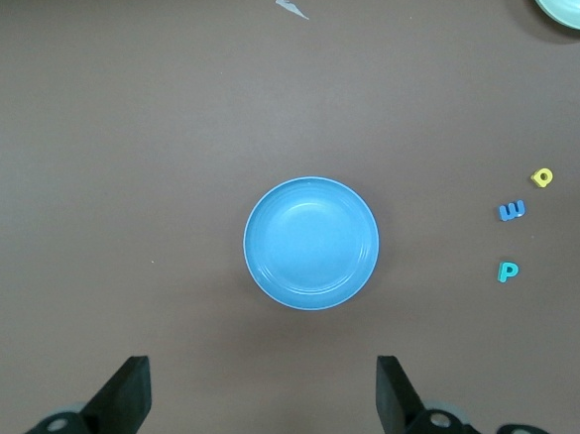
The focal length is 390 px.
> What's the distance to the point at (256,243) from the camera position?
57.3 centimeters
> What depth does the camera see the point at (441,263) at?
58.5 centimeters
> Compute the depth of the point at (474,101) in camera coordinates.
56.2 centimeters
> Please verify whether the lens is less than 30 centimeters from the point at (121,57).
no
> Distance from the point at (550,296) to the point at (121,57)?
74.3 centimeters
